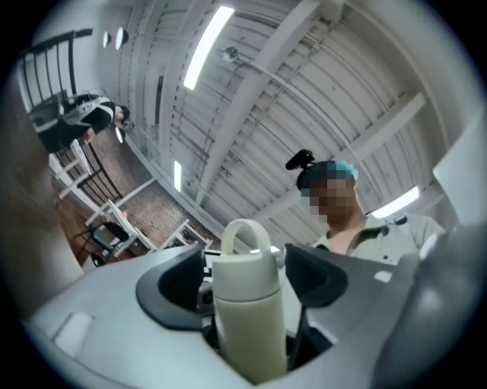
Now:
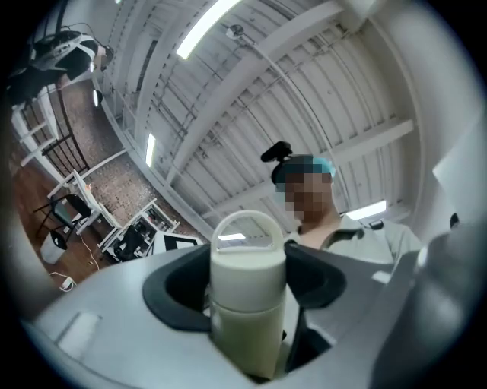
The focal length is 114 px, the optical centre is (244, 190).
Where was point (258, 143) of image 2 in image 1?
[276, 154]
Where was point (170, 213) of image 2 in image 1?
[202, 232]
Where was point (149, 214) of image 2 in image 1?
[183, 235]
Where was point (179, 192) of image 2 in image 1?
[209, 211]
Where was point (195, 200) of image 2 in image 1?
[225, 217]
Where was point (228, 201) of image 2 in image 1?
[257, 215]
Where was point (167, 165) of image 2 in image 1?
[195, 187]
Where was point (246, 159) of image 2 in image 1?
[268, 172]
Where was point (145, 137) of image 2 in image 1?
[171, 165]
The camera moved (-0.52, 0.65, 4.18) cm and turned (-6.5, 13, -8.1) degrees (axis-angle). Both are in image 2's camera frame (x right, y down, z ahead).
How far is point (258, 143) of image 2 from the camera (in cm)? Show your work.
Match in image 1: (276, 154)
Lens distortion: small
Without the rotation = (276, 154) rotated by (6.5, -13, 8.1) degrees = (256, 144)
Disparity in x = 256 - 258 = -2 px, too small to triangulate
Depth by eye ≈ 173.6 cm
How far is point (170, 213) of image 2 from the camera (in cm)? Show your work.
Match in image 1: (202, 232)
Lens distortion: too large to triangulate
Depth by eye ≈ 317.0 cm
